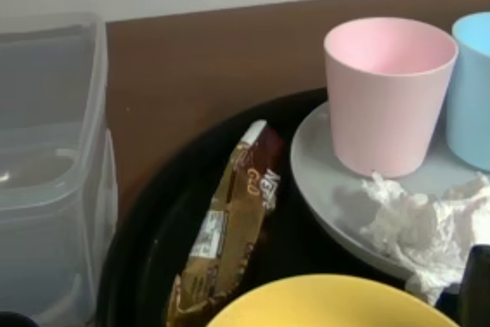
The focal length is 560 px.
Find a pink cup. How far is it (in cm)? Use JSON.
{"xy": [390, 54], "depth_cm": 35.6}
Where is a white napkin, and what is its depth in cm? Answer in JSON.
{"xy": [428, 227], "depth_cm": 26.8}
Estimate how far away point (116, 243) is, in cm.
30.6
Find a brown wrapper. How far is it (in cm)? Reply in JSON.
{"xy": [245, 199], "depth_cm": 32.7}
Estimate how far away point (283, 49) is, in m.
0.542
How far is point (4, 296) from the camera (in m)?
0.250
